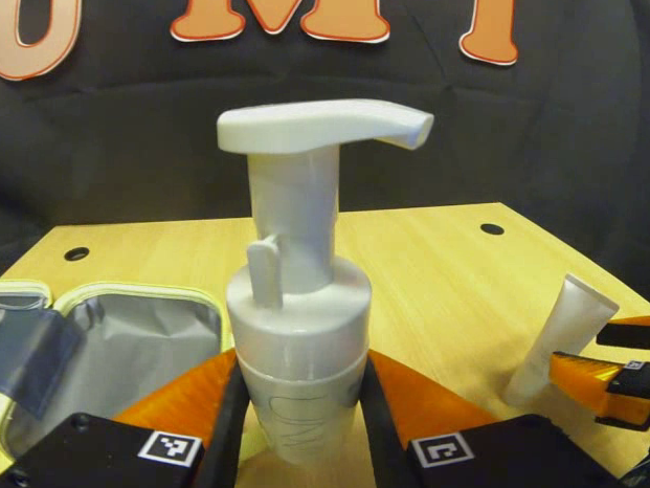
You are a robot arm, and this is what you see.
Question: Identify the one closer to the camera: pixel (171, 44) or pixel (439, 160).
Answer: pixel (171, 44)

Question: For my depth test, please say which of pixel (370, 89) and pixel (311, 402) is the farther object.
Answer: pixel (370, 89)

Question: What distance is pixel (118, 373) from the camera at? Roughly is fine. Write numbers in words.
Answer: thirty-one centimetres

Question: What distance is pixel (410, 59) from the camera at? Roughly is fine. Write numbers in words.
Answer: fifty-two centimetres

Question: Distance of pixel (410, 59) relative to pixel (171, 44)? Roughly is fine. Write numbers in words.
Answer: forty-four centimetres

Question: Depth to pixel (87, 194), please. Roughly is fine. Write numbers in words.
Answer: sixty centimetres

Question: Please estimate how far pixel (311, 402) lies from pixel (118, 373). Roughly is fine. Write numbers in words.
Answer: thirty-two centimetres

